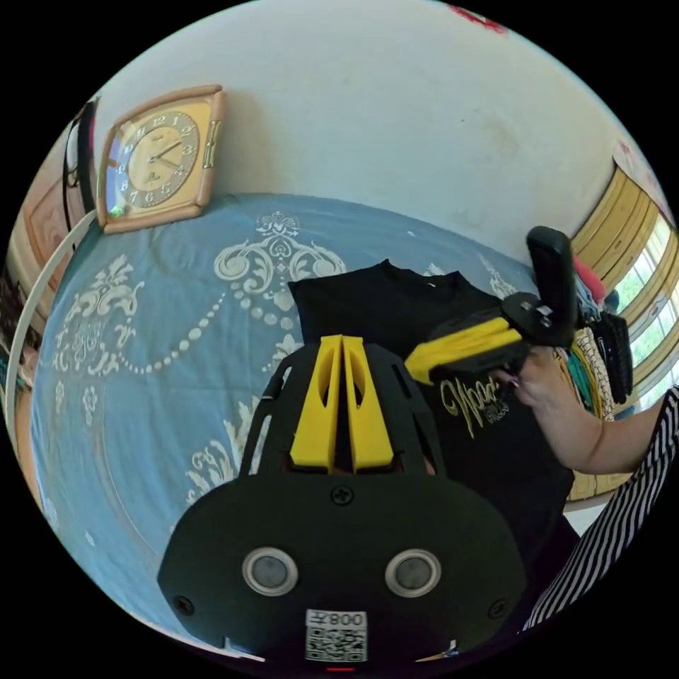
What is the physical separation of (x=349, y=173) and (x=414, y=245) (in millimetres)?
290

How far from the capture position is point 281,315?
0.901 ft

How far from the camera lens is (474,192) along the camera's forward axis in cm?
51.6

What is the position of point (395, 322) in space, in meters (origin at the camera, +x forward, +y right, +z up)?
(0.317, 0.087, 0.038)

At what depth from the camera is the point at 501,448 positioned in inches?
9.57

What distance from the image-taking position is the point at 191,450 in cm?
16.1

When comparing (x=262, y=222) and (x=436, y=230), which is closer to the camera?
(x=262, y=222)

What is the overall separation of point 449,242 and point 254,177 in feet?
2.133

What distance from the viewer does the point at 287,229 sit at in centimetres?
37.7

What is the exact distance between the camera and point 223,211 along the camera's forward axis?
364 millimetres

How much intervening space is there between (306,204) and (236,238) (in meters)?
0.235

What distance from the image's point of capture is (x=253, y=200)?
413mm

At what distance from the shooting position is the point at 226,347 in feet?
0.755

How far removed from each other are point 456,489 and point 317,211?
56.4 cm

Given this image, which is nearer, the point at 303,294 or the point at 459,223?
the point at 303,294

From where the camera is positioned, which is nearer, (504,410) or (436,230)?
(504,410)

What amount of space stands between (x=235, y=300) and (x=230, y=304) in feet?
0.036

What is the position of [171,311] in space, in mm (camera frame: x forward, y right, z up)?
(228, -254, 51)

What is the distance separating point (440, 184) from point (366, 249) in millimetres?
452

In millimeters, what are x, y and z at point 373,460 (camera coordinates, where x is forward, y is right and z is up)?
(61, 11, -39)

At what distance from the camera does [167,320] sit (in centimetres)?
22.0

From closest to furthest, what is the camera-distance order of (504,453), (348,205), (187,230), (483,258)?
(504,453) < (187,230) < (348,205) < (483,258)

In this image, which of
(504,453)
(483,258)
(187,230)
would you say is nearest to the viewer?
(504,453)
